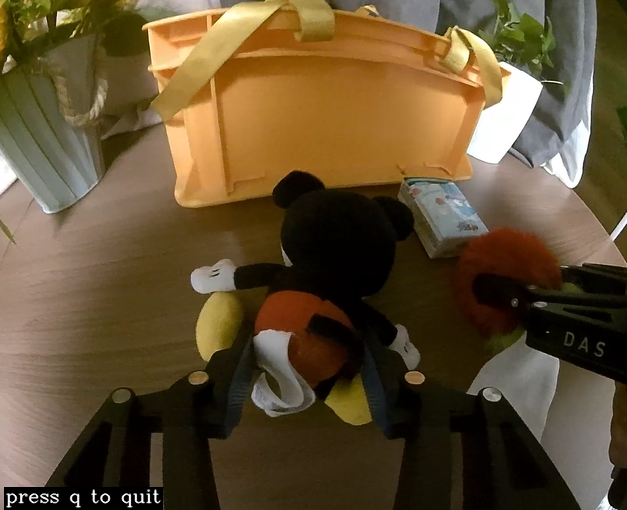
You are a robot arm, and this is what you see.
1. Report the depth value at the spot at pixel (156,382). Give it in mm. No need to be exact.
approximately 113 millimetres
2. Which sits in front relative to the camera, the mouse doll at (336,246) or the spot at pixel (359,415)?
the spot at pixel (359,415)
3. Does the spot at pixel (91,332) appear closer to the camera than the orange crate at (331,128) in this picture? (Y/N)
Y
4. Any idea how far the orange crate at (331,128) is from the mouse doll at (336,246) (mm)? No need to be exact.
approximately 106 millimetres
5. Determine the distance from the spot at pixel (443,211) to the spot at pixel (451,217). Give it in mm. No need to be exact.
approximately 7 millimetres
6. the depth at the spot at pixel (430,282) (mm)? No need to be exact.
approximately 172 millimetres
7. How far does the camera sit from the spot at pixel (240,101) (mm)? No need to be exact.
approximately 145 millimetres
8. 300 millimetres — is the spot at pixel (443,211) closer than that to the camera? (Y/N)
Y
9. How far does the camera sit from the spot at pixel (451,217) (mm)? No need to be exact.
approximately 175 millimetres
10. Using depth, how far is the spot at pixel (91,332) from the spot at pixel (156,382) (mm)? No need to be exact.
approximately 61 millimetres
